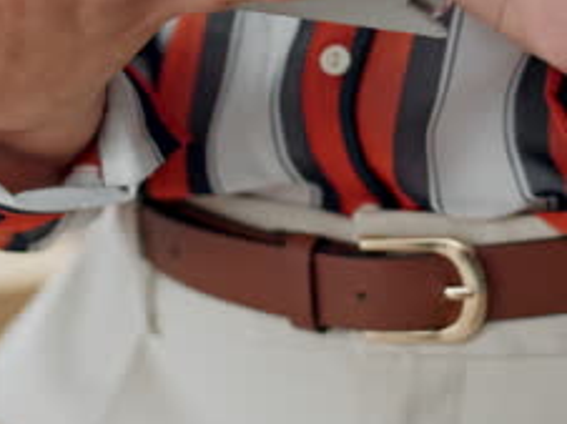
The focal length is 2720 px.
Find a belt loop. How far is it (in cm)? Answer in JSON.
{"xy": [302, 279], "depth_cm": 107.2}
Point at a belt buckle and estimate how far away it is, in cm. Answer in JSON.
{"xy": [452, 292], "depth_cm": 105.3}
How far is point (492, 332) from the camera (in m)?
1.06
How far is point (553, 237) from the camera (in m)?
1.05
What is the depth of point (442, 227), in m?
1.07
